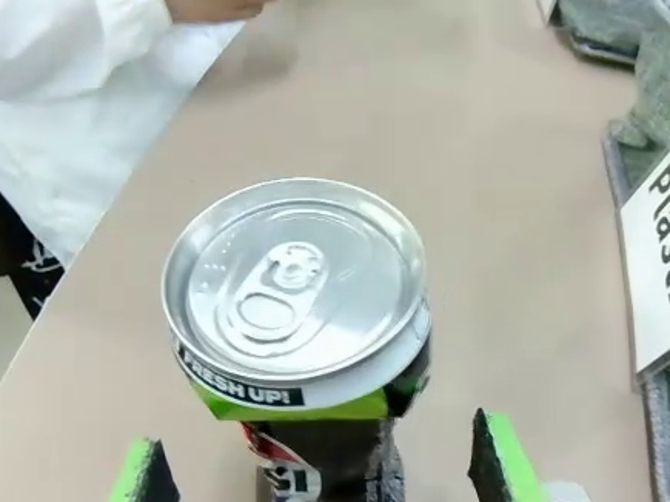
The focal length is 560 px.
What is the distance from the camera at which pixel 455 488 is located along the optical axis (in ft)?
0.65

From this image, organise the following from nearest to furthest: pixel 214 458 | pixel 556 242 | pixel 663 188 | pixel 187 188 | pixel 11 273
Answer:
pixel 214 458 < pixel 663 188 < pixel 556 242 < pixel 187 188 < pixel 11 273

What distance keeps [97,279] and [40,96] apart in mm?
151

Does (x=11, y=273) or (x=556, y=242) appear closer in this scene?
(x=556, y=242)

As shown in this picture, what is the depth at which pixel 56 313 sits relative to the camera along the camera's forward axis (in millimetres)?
268

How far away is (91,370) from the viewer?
24.3 centimetres

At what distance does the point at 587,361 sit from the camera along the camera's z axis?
0.23 m

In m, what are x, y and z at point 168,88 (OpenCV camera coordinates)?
(-0.136, -0.137, 0.438)

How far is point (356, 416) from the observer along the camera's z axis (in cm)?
10.6

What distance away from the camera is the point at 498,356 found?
0.24m

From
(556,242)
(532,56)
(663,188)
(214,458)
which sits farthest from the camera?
(532,56)

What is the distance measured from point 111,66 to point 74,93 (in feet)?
0.11

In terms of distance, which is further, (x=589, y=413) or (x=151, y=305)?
(x=151, y=305)

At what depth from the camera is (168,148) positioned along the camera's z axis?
1.183 ft

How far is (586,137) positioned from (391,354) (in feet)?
1.02

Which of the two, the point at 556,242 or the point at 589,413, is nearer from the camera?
the point at 589,413

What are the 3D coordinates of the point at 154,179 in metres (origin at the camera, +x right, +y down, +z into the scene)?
(-0.113, -0.046, 0.338)

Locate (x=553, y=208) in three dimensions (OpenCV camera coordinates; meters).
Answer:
(0.125, -0.025, 0.303)

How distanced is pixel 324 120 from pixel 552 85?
180 millimetres

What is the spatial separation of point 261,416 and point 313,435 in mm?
22

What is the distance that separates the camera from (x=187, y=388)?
235 millimetres

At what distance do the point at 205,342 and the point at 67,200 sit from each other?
393mm

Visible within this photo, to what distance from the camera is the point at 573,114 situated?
1.206 ft
